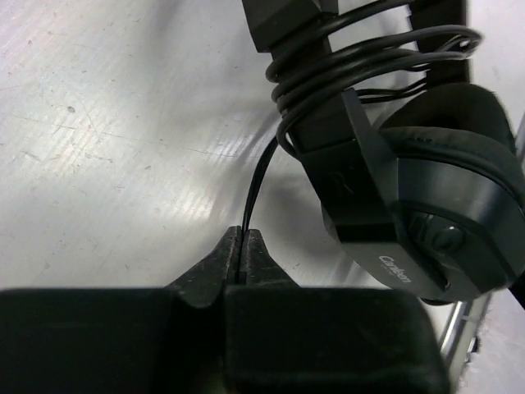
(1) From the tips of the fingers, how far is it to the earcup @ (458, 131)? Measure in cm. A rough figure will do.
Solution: 9cm
